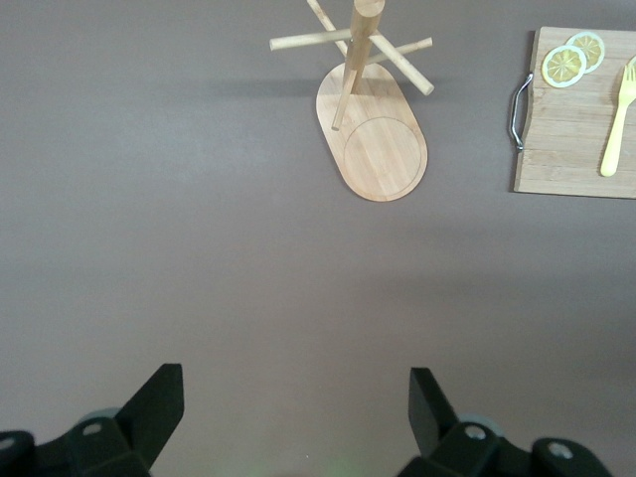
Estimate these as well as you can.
(1) how about point (532, 251), is it farther than 1000 mm from the camera
Reply YES or NO.
Solution: NO
(2) What depth would a depth sensor at the camera report for point (612, 233)?
Solution: 615 mm
(3) What's the 3D distance point (584, 315) to point (612, 233)?
Solution: 142 mm
